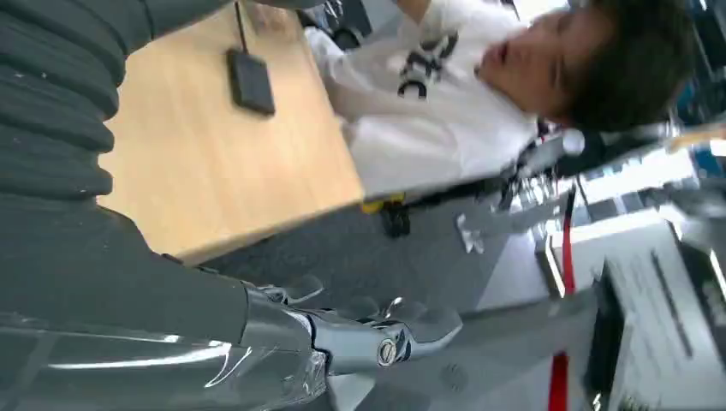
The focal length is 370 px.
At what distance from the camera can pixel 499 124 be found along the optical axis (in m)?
0.604

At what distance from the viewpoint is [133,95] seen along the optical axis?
0.292m

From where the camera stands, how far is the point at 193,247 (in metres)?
0.298

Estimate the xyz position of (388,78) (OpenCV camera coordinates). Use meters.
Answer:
(0.045, -0.233, 0.664)

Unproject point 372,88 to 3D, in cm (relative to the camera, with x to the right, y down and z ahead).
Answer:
(1.7, -21.5, 66.4)

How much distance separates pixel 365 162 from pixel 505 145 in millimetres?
234

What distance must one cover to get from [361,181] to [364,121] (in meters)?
0.101

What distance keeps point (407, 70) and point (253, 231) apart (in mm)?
436

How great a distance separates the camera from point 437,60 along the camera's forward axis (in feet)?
2.108

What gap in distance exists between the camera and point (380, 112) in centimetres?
64.5

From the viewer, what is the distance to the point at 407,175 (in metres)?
0.621

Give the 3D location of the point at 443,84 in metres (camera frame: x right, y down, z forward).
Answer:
(0.135, -0.210, 0.626)

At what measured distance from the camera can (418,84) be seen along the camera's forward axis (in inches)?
25.12

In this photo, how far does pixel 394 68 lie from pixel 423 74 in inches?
2.22

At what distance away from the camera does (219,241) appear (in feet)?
1.064

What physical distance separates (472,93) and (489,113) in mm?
43

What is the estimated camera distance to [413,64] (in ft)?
2.152
